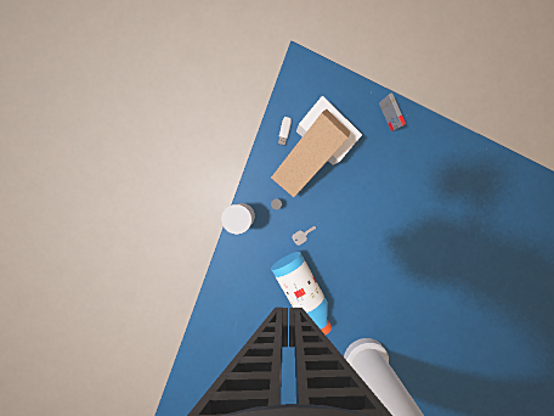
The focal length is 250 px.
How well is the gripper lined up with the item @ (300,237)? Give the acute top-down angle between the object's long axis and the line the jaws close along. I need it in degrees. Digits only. 33
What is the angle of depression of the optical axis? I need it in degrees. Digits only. 87
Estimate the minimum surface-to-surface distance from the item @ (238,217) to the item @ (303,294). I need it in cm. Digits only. 8
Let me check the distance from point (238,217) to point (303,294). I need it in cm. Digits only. 17
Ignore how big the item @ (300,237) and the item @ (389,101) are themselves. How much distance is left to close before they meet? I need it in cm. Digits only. 22
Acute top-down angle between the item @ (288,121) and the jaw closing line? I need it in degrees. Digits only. 76
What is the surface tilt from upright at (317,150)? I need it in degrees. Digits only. 57
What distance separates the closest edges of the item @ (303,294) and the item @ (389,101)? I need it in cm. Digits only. 28
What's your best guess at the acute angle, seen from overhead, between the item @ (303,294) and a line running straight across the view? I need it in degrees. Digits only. 62
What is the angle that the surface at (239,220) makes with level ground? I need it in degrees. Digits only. 0
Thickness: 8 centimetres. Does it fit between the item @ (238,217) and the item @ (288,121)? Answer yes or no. yes
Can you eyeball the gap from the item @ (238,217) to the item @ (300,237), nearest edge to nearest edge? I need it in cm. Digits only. 8
